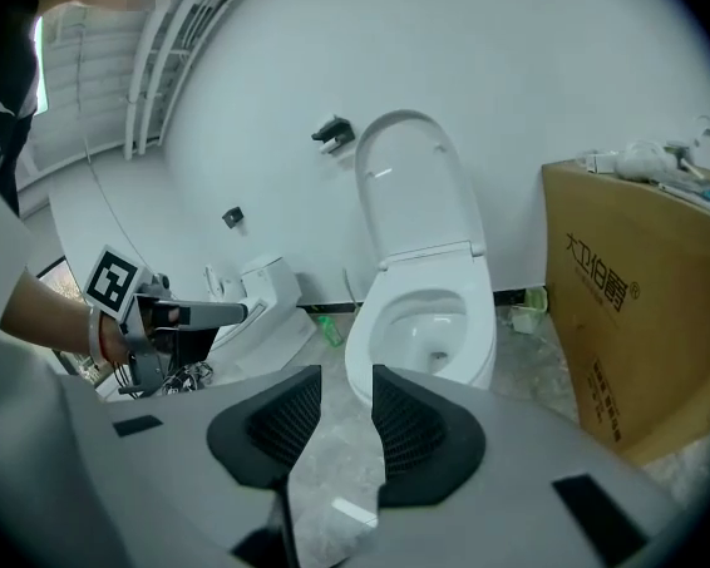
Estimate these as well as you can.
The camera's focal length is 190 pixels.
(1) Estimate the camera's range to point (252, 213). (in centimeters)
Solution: Roughly 130.1 centimeters.
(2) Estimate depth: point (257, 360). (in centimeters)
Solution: Roughly 103.4 centimeters.
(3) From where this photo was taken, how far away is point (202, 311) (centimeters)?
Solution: Roughly 17.6 centimeters.
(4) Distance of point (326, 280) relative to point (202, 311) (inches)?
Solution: Roughly 45.4 inches.
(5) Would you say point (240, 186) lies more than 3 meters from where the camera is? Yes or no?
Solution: No.
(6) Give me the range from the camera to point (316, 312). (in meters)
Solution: Roughly 1.552 meters.
